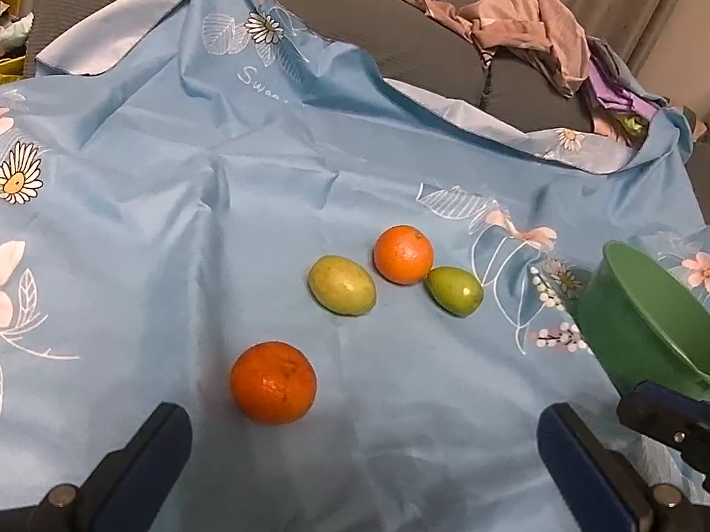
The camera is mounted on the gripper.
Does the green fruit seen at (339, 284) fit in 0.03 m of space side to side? No
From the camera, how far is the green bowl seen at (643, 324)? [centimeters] 27.3 cm
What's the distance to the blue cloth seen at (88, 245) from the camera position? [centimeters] 22.7 cm
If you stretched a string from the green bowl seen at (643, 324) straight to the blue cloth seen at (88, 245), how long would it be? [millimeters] 407 mm
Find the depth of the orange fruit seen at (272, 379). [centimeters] 18.1 cm
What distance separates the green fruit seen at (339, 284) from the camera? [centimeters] 25.6 cm
